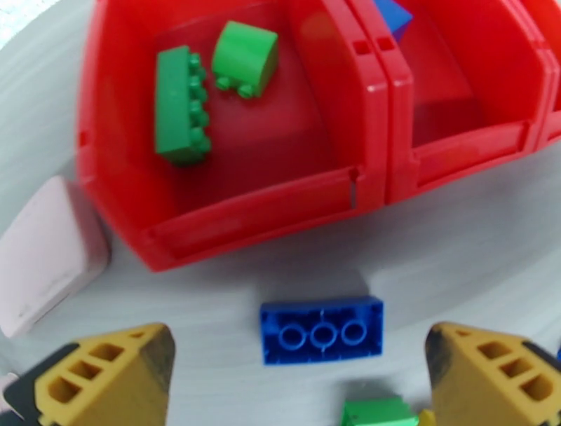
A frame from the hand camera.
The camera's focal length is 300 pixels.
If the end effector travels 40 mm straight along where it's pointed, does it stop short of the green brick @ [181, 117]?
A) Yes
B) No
A)
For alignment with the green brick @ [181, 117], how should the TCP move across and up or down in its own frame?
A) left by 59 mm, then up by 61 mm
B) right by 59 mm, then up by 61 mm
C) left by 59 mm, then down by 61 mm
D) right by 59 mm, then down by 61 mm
A)
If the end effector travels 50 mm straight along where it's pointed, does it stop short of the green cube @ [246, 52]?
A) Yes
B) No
A)
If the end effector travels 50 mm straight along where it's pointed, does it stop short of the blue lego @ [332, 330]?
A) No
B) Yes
A)
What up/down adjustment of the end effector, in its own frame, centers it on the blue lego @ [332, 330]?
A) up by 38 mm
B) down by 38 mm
B)
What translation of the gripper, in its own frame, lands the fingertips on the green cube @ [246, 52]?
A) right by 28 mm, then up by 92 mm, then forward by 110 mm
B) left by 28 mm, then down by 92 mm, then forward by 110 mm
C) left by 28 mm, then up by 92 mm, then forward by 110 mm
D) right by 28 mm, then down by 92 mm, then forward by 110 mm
C)
